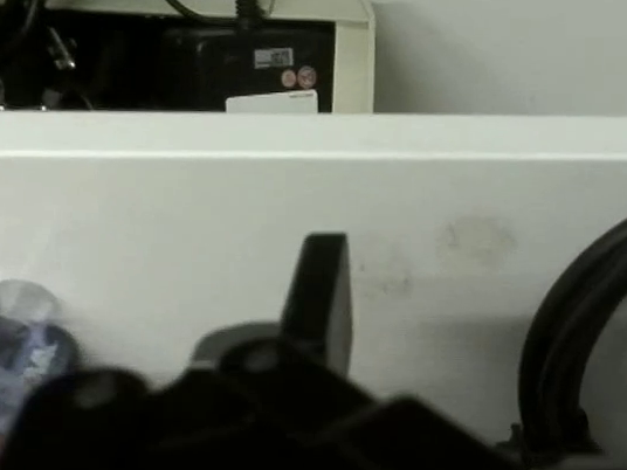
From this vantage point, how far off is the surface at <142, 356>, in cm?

25.3

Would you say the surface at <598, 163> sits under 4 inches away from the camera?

No

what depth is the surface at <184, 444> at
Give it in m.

0.113

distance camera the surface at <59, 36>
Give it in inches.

17.2

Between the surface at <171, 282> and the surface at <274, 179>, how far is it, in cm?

4.6

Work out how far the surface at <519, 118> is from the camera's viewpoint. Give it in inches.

8.1

